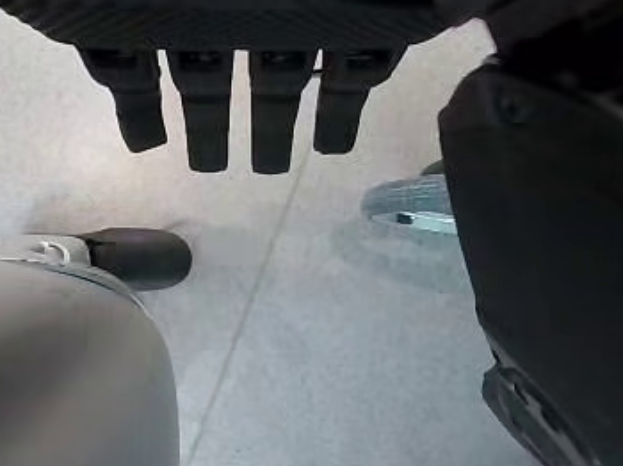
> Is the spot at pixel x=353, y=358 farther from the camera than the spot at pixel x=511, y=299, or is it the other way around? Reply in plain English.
The spot at pixel x=353, y=358 is further.
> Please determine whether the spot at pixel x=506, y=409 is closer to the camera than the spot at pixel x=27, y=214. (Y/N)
Y
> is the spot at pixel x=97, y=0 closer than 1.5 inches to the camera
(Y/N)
N
